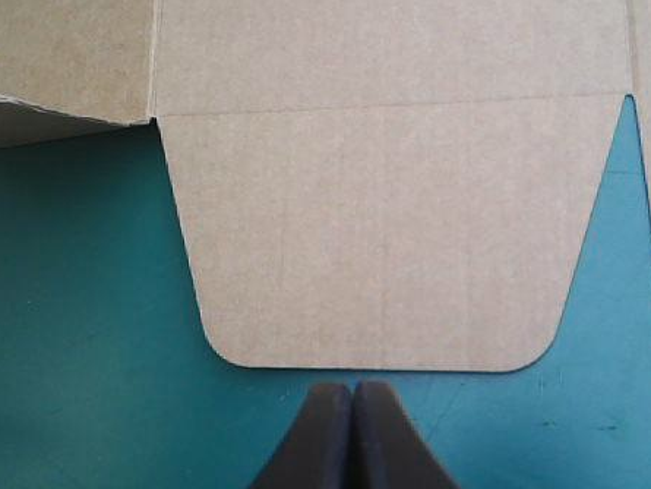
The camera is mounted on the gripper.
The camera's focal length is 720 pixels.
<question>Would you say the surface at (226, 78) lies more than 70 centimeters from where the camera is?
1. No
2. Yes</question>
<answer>1</answer>
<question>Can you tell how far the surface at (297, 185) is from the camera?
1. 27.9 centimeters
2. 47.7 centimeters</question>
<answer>1</answer>
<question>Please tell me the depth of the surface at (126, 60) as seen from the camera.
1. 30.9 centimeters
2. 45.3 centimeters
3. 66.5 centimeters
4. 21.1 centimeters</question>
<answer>1</answer>
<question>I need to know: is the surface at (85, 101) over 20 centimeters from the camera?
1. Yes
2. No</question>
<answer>1</answer>
